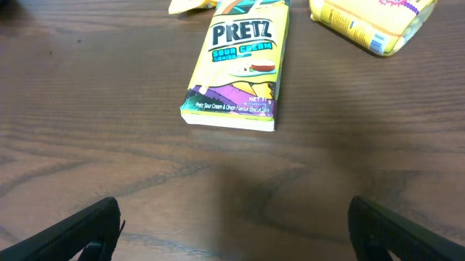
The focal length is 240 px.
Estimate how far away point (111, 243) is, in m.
0.091
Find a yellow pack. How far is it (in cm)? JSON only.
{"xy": [233, 90], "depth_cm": 18.9}
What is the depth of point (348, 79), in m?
0.213
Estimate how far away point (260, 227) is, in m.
0.166
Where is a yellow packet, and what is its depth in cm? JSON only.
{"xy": [380, 22], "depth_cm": 19.4}
